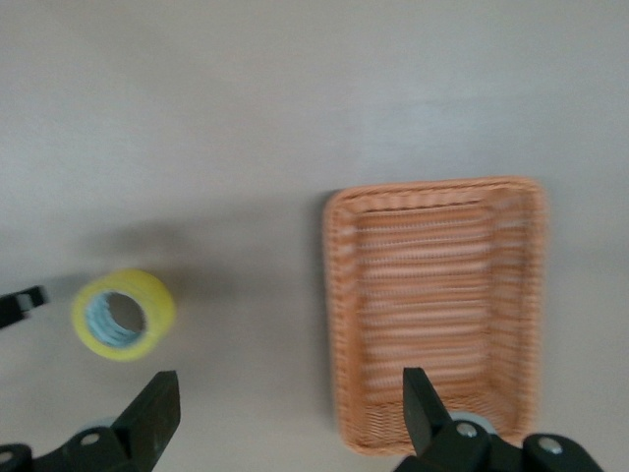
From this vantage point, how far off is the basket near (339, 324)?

About 18.0 inches.

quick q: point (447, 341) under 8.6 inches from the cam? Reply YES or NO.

NO.

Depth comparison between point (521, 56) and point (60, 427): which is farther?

Point (60, 427).

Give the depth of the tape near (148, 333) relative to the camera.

About 18.2 inches.

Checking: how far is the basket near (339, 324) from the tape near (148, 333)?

About 9.1 inches.

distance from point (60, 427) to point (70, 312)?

About 7.1 inches.

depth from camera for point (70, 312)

About 20.5 inches.

